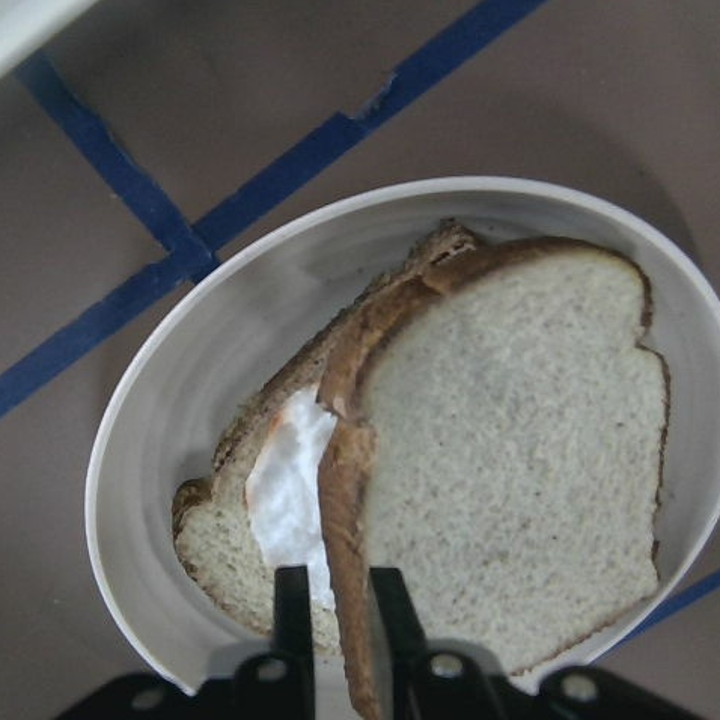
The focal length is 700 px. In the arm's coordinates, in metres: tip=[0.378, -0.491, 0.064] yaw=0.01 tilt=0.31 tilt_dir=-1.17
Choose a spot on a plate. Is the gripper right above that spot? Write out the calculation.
Plate: pixel (155, 392)
Spot straight below the gripper: (319, 543)
Gap right in the image ≈ -0.040 m
Gap up in the image ≈ 0.034 m
Image right, in the arm's axes = (cos(yaw), sin(yaw)) = (cos(0.01), sin(0.01)) = (1.000, 0.010)
Image up, in the arm's axes = (-sin(yaw), cos(yaw)) = (-0.010, 1.000)
Move = gap right * image right + gap up * image up = -0.040 * (1.000, 0.010) + 0.034 * (-0.010, 1.000) = (-0.040, 0.034) m
New position = tip + move = (0.378, -0.491) + (-0.040, 0.034) = (0.338, -0.457) m
Distance to move = sqrt((-0.040)^2 + 0.034^2) = 0.052 m
Lined up (within 0.02 m)? 0.052 >= 0.02, so no
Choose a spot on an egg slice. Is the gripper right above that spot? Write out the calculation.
Egg slice: pixel (268, 502)
Spot straight below the gripper: (319, 543)
Gap right in the image ≈ -0.011 m
Gap up in the image ≈ -0.001 m
Image right, in the arm's axes = (cos(yaw), sin(yaw)) = (cos(0.01), sin(0.01)) = (1.000, 0.010)
Image up, in the arm's axes = (-sin(yaw), cos(yaw)) = (-0.010, 1.000)
Move = gap right * image right + gap up * image up = -0.011 * (1.000, 0.010) + (-0.001) * (-0.010, 1.000) = (-0.011, -0.001) m
New position = tip + move = (0.378, -0.491) + (-0.011, -0.001) = (0.367, -0.492) m
Distance to move = sqrt((-0.011)^2 + (-0.001)^2) = 0.011 m
Lined up (within 0.02 m)? 0.011 < 0.02, so yes
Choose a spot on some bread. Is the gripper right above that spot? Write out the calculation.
Bread: pixel (509, 449)
Spot straight below the gripper: (319, 543)
Gap right in the image ≈ 0.051 m
Gap up in the image ≈ 0.020 m
Image right, in the arm's axes = (cos(yaw), sin(yaw)) = (cos(0.01), sin(0.01)) = (1.000, 0.010)
Image up, in the arm's axes = (-sin(yaw), cos(yaw)) = (-0.010, 1.000)
Move = gap right * image right + gap up * image up = 0.051 * (1.000, 0.010) + 0.020 * (-0.010, 1.000) = (0.051, 0.021) m
New position = tip + move = (0.378, -0.491) + (0.051, 0.021) = (0.429, -0.470) m
Distance to move = sqrt(0.051^2 + 0.021^2) = 0.055 m
Lined up (within 0.02 m)? 0.055 >= 0.02, so no
